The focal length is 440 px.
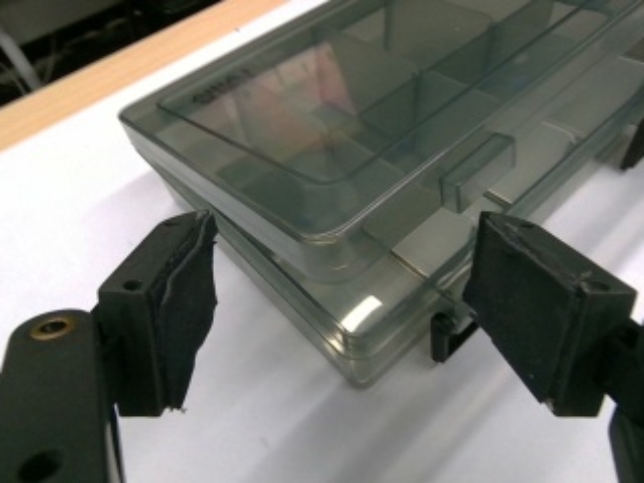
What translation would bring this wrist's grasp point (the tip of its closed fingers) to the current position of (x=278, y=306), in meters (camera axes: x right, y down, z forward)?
(-0.023, 0.016, 0.044)

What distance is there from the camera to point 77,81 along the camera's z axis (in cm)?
33.0

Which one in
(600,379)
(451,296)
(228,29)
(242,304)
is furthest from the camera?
(228,29)

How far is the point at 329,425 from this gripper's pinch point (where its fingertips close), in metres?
0.052

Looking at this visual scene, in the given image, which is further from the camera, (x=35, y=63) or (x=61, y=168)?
(x=35, y=63)

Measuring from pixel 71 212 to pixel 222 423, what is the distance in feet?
0.438

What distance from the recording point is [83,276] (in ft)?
0.592

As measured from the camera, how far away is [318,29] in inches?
8.08

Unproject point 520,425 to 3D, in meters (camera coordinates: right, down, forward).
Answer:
(0.057, 0.053, 0.127)

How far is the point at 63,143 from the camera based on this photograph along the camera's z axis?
24.3 centimetres

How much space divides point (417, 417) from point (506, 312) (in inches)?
2.46

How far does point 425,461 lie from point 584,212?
0.376 ft

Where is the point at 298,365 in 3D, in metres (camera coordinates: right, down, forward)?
(-0.008, 0.041, 0.146)

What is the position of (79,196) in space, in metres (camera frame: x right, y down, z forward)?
(-0.120, -0.022, 0.212)

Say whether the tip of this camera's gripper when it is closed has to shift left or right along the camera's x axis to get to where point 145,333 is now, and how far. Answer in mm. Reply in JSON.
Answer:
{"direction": "left", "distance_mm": 36}

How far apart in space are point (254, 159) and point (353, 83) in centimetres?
6.6

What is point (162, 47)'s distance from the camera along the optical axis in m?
0.349

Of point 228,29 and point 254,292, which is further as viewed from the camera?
point 228,29

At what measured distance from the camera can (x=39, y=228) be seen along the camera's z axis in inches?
7.93

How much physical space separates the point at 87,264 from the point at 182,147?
72mm

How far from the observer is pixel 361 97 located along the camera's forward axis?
0.172m

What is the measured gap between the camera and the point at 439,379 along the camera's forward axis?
0.137m

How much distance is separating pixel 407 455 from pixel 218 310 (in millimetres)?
81

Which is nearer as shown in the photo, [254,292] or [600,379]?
[600,379]

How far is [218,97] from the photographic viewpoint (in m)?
0.180

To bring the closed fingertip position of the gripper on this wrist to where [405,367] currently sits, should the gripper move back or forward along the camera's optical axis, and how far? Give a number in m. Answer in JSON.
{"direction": "forward", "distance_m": 0.028}

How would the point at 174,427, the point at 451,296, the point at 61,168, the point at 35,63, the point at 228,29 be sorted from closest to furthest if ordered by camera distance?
the point at 451,296 → the point at 174,427 → the point at 61,168 → the point at 228,29 → the point at 35,63
